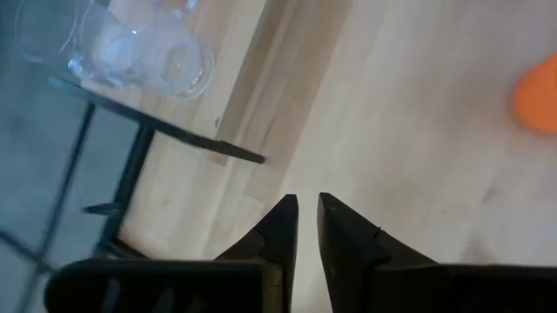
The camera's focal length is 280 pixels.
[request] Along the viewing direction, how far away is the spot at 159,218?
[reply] 454 mm
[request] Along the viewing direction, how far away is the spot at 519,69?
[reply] 324 mm
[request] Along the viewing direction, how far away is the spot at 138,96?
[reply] 299 mm
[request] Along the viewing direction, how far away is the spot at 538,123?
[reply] 297 mm
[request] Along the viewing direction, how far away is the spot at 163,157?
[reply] 460 mm
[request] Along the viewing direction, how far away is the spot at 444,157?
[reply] 340 mm
